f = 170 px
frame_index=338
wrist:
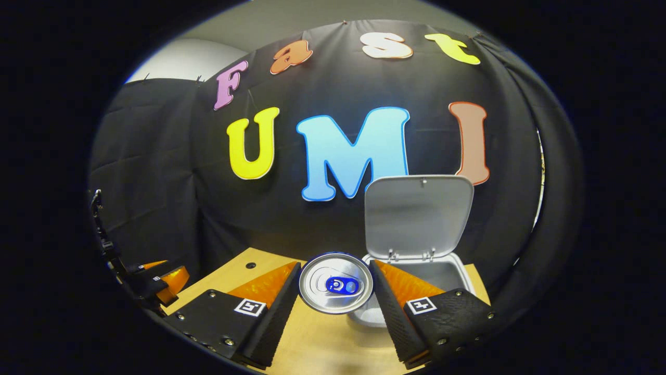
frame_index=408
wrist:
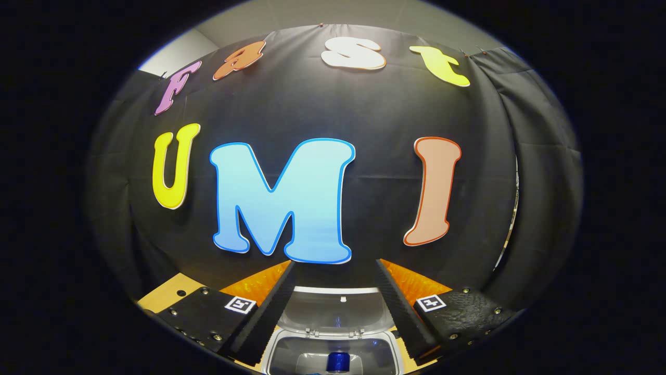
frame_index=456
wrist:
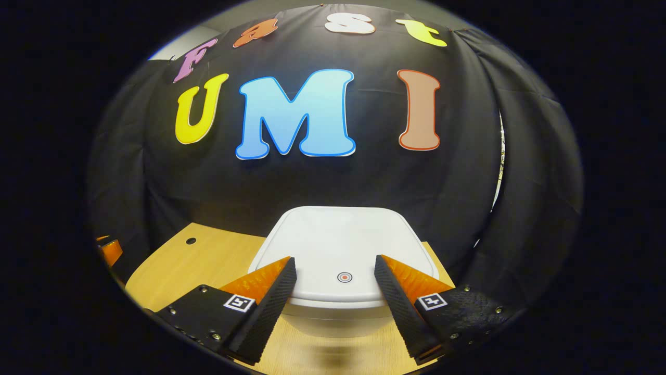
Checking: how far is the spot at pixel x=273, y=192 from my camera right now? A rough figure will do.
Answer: 19 inches
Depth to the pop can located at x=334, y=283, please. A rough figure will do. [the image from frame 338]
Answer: 4 inches
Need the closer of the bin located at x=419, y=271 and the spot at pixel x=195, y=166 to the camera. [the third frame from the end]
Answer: the bin located at x=419, y=271
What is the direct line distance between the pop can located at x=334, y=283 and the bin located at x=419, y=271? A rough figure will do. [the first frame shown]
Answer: 10 inches
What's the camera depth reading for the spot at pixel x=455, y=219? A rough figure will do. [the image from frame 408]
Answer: 13 inches
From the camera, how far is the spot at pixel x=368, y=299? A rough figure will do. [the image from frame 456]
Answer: 5 inches
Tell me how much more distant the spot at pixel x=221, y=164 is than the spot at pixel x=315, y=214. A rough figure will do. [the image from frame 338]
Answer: 3 inches
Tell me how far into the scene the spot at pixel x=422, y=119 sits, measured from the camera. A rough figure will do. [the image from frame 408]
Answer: 12 inches
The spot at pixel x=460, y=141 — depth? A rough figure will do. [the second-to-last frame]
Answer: 12 inches
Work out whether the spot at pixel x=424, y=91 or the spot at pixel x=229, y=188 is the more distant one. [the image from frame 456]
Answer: the spot at pixel x=229, y=188
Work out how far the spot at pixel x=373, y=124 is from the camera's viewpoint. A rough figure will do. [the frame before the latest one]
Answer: 12 inches
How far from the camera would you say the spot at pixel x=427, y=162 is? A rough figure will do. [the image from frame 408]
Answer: 12 inches
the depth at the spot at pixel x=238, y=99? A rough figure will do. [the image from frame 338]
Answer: 21 inches
